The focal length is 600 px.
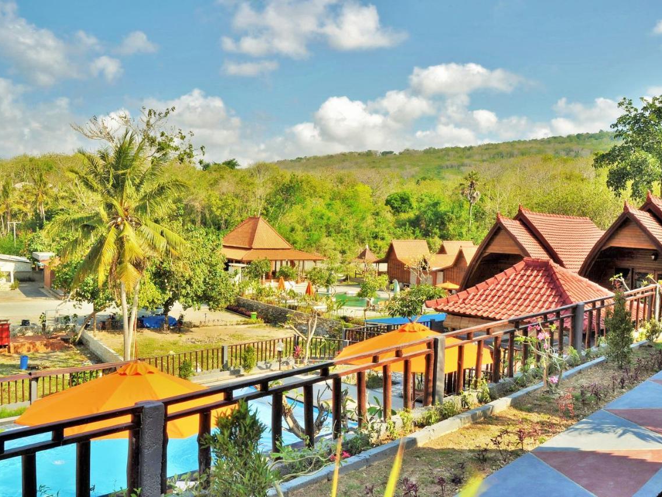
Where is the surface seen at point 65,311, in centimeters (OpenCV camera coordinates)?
(-1343, 317, 3029)

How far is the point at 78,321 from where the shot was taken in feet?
90.1

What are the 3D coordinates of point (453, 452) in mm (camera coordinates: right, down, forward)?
(1045, 1734, 5101)

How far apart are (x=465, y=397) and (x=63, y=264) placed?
21.5 m

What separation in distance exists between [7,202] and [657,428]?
64599 mm

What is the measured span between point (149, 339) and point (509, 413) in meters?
20.3

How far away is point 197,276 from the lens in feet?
80.5

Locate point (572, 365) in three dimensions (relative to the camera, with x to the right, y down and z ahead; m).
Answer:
(3.24, 1.56, 8.03)

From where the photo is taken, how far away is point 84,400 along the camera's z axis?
775cm

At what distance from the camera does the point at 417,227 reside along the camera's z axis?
5875cm

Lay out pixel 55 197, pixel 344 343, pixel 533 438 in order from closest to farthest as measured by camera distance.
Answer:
pixel 533 438
pixel 344 343
pixel 55 197

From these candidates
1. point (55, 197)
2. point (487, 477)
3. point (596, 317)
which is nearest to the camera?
point (487, 477)

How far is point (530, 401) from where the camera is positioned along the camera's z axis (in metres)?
6.56

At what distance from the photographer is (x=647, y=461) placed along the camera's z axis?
4.55 m

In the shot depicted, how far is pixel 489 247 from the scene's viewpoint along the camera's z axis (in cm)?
1850

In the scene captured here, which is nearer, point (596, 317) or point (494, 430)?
point (494, 430)

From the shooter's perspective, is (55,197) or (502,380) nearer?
(502,380)

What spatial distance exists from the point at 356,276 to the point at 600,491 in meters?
43.1

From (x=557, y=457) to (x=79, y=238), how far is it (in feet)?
62.3

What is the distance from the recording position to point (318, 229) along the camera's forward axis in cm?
5350

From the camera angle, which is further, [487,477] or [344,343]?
[344,343]

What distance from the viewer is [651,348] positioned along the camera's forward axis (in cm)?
885

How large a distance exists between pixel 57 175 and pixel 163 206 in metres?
54.1
